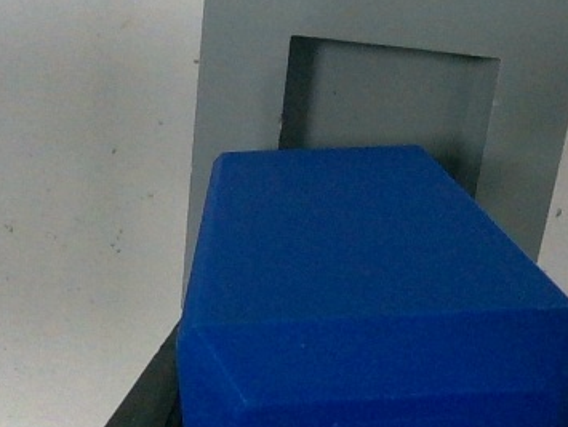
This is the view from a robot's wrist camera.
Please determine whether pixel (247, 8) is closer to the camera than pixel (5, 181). Yes.
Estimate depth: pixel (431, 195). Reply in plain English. The depth is 10 centimetres.
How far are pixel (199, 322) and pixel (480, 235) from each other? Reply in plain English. Around 4 centimetres.
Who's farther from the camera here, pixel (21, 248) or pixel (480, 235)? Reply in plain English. Pixel (21, 248), by depth.
